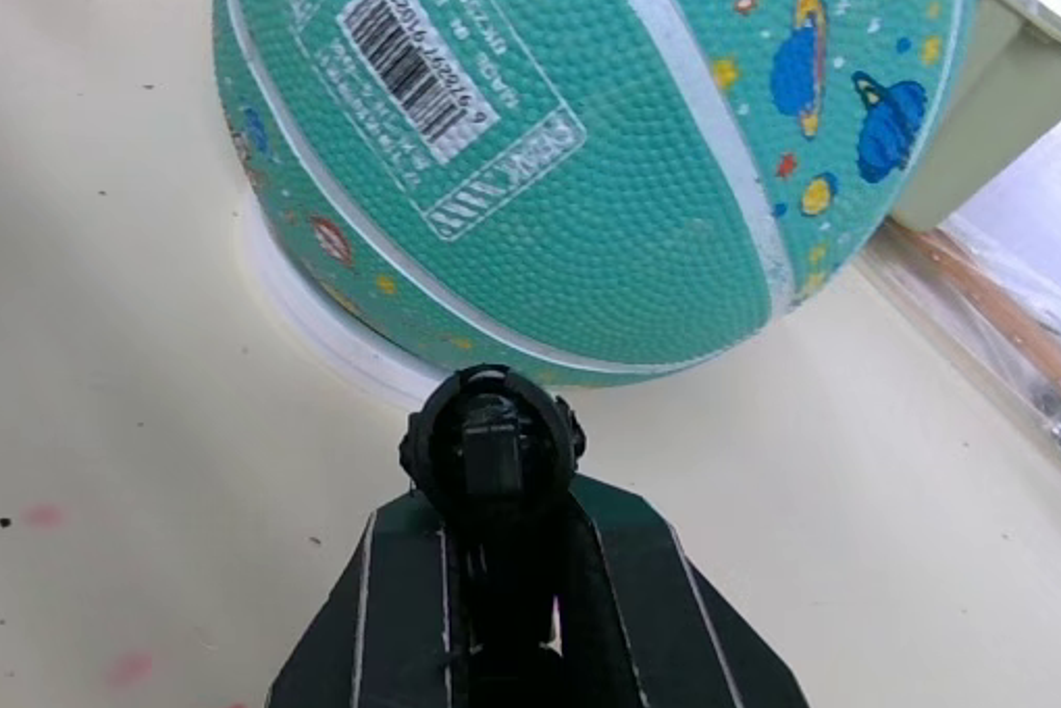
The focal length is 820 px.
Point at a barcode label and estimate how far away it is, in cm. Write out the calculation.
Pixel: (387, 23)
Endpoints: (383, 87), (444, 43)
Size in pixels = √((444 - 383)² + (87 - 43)²) = 75 px
Real size ≈ 1.2 cm
Depth = focal length · real size / size in pixels = 820 · 1.2 / 75 = 13.1 cm
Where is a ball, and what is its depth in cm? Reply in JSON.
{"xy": [564, 169], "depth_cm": 13.5}
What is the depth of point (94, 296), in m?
0.18
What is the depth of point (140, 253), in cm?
19.7
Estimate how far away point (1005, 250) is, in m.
0.49
